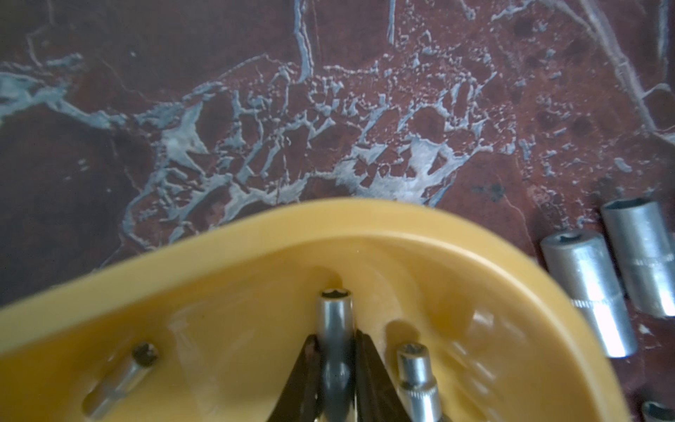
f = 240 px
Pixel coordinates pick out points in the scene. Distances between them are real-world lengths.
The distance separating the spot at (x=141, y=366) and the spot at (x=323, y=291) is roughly 7 centimetres.
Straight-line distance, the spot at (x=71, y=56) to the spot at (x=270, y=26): 8 centimetres.
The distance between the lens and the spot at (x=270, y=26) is 10 centimetres.
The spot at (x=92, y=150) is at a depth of 10 centimetres.
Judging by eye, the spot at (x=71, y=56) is 9 centimetres from the camera.
